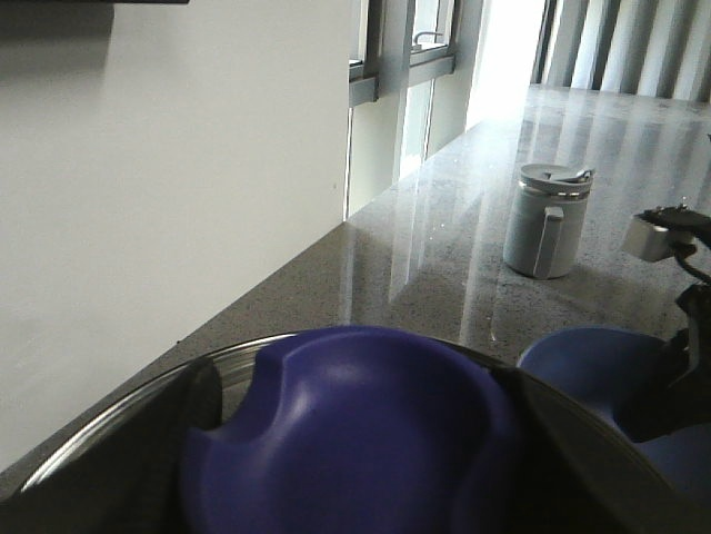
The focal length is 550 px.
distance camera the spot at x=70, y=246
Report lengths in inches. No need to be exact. 15in or so.
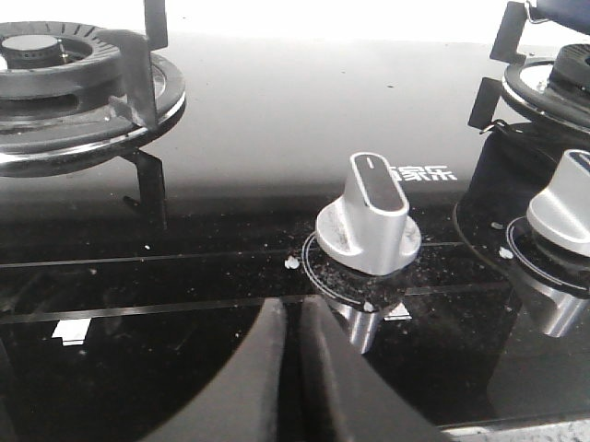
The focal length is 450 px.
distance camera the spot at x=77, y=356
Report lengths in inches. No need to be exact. 6in or so.
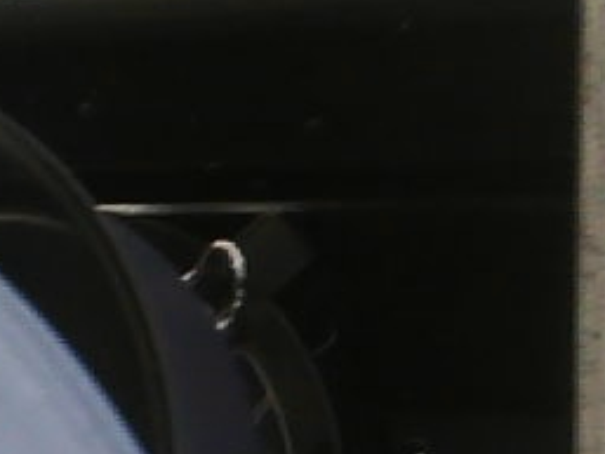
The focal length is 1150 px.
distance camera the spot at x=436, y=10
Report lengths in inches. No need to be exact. 14in or so.
